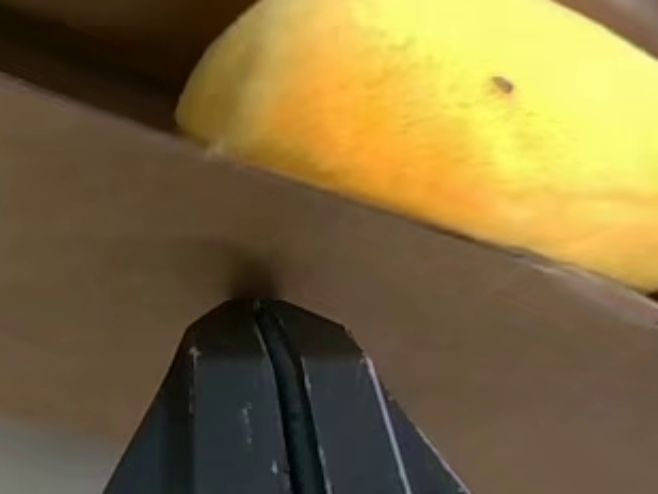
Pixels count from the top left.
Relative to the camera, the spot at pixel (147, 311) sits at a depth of 3.8 inches.
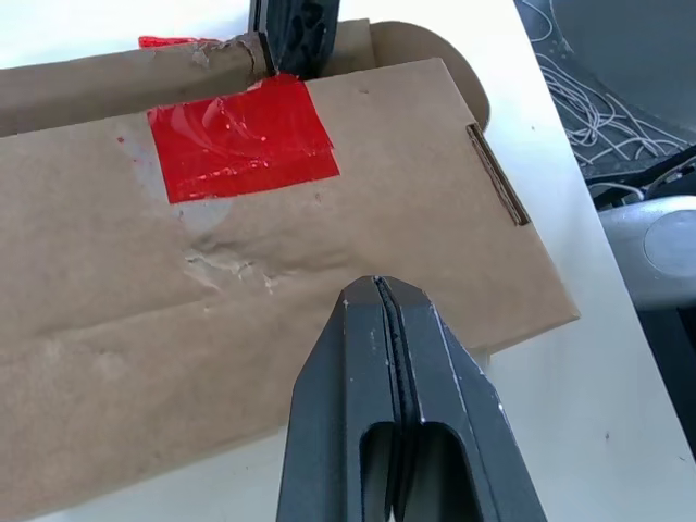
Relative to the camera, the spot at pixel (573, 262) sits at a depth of 6.6 inches.
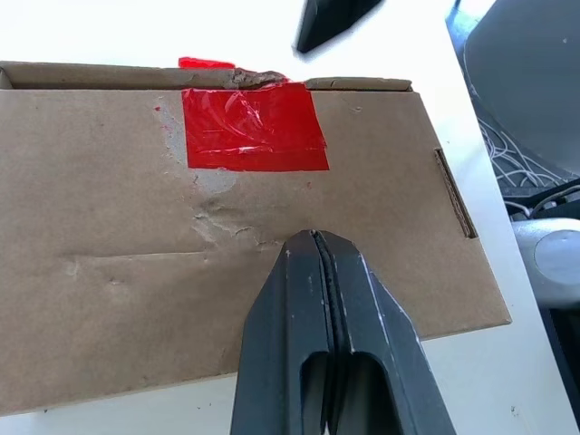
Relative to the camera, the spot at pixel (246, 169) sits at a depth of 4.3 inches.
